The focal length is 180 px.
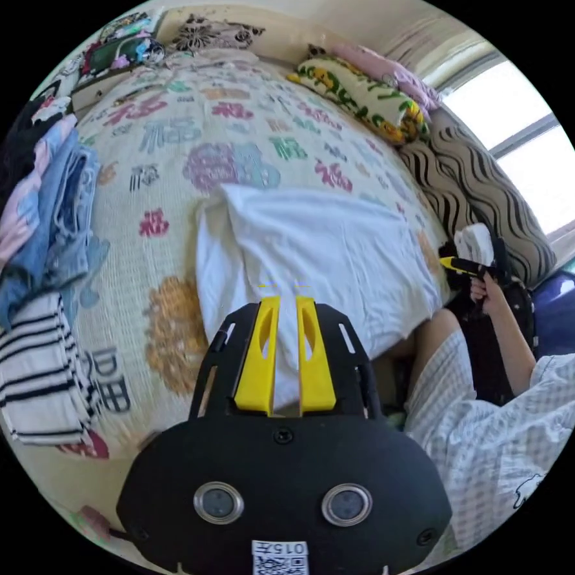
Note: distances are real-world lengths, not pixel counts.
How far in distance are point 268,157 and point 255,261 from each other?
213 mm

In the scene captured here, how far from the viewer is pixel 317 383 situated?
6.6cm

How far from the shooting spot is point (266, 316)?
10.3 cm

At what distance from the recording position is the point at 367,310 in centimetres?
26.8

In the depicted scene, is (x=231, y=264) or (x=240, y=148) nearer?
(x=231, y=264)

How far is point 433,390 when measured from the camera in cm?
26.6

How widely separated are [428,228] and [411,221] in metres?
0.144

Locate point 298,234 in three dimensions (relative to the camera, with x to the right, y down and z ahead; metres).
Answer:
(0.016, -0.075, 0.250)

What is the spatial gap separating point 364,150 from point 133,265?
0.692 meters

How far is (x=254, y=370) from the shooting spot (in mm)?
71

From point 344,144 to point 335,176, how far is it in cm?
20.9

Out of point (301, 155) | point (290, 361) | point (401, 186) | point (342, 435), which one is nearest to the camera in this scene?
point (342, 435)

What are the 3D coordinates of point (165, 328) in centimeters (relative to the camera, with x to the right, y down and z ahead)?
(-12.6, 4.1, 15.8)

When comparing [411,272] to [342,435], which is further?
[411,272]

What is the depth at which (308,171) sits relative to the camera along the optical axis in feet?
1.000

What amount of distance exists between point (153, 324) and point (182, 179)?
19.7 cm

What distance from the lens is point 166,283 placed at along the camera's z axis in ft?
0.562

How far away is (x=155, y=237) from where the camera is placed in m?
0.175

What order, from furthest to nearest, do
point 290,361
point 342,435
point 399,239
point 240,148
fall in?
point 399,239 → point 240,148 → point 290,361 → point 342,435

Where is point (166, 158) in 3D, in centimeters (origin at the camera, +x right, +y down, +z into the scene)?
(-18.9, -20.3, 20.1)

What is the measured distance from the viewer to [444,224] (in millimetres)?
610

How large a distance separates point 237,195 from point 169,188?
3.81 inches

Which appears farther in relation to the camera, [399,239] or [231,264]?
[399,239]
